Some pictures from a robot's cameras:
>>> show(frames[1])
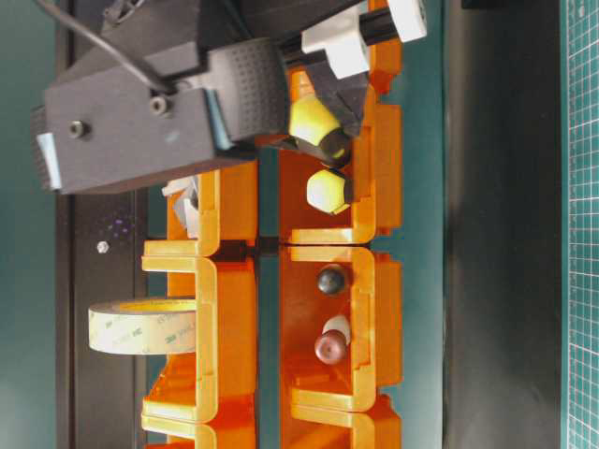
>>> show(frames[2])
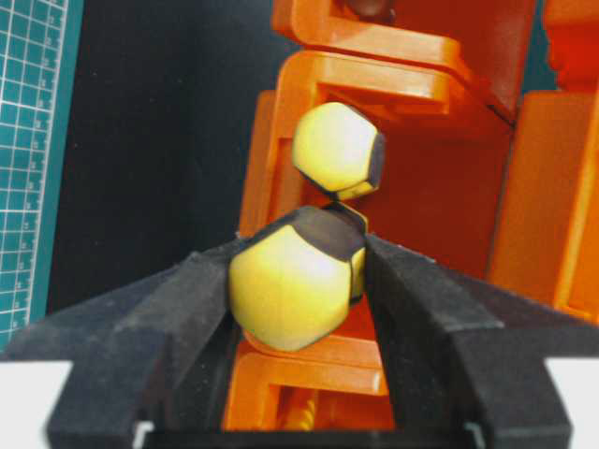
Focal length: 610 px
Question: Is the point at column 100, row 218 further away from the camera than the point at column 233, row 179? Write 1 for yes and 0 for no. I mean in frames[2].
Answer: 0

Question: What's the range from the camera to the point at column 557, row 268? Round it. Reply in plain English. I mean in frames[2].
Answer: About 7 inches from the camera.

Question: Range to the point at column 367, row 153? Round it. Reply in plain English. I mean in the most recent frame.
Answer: Depth: 6 inches.

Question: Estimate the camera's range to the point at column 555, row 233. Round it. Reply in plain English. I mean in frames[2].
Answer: It's roughly 7 inches from the lens.

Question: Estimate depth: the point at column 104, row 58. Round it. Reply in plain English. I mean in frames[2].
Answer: Maybe 12 inches.

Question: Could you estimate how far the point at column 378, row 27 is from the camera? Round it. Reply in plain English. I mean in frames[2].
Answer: About 8 inches.

